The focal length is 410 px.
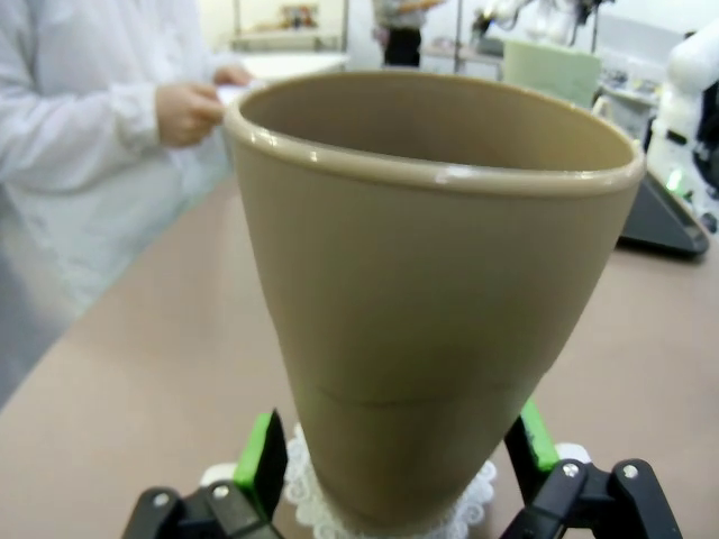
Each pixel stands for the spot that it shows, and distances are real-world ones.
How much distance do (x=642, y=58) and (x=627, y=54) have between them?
113mm

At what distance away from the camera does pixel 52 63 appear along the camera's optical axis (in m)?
0.337

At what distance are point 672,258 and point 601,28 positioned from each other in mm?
2620

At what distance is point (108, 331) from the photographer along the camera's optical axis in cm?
23.6

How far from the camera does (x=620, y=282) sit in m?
0.295

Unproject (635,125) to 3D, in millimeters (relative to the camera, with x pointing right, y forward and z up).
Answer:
(1812, 2133, 992)

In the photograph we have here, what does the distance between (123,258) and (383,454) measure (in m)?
0.537

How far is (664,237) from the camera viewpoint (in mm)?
354

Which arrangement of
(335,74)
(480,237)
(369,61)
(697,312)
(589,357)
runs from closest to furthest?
(480,237), (335,74), (589,357), (697,312), (369,61)

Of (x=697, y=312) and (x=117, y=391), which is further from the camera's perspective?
(x=697, y=312)

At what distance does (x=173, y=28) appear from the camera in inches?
19.07

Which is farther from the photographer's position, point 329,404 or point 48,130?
point 48,130

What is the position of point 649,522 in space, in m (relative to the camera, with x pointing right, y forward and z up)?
(0.063, 0.061, -0.054)

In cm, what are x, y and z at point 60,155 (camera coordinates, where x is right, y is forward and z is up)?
(-34.8, 36.9, 13.9)

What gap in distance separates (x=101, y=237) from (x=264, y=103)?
502 mm

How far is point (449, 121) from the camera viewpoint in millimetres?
115

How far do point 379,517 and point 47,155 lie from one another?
0.488 m

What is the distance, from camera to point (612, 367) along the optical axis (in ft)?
0.728

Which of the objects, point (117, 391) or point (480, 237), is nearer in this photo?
point (480, 237)

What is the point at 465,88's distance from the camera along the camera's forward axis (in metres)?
0.109

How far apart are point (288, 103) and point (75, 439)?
20.2 cm

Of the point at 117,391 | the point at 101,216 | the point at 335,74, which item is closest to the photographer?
the point at 335,74

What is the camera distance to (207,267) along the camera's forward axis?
29.6cm
